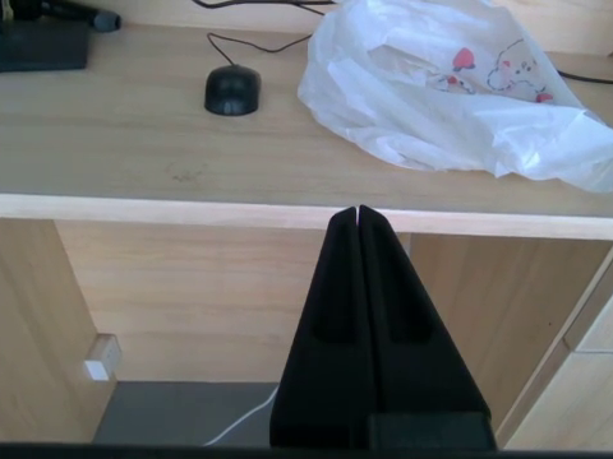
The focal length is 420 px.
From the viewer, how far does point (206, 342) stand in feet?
3.515

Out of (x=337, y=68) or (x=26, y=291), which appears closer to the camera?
(x=337, y=68)

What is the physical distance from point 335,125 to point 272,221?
0.121m

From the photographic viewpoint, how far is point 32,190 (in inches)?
10.69

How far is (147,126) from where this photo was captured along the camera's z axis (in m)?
0.360

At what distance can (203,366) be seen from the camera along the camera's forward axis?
1.133 meters

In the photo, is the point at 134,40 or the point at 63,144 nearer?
the point at 63,144

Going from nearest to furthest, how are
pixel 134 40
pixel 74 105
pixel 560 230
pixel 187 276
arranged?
pixel 560 230
pixel 74 105
pixel 134 40
pixel 187 276

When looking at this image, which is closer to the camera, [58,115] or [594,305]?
[594,305]

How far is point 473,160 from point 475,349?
0.338m

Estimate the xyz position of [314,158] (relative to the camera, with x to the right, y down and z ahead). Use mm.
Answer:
(6, -54, 321)

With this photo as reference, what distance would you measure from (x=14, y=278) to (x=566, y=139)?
2.787 ft

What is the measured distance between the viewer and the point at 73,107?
1.280 feet

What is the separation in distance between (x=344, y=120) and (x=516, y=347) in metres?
0.304

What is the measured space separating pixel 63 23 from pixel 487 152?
1.874ft

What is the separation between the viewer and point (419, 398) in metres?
0.063

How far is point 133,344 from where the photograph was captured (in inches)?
42.63

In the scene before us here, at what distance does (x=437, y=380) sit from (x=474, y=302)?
1.727ft

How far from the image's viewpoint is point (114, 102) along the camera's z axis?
0.402 m

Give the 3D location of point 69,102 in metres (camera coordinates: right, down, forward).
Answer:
(-0.220, -0.118, 0.398)

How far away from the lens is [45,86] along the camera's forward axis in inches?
16.97

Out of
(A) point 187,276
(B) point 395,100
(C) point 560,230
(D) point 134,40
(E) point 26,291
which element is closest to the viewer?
(C) point 560,230

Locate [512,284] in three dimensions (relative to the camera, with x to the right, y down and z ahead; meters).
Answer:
(0.225, 0.061, 0.446)
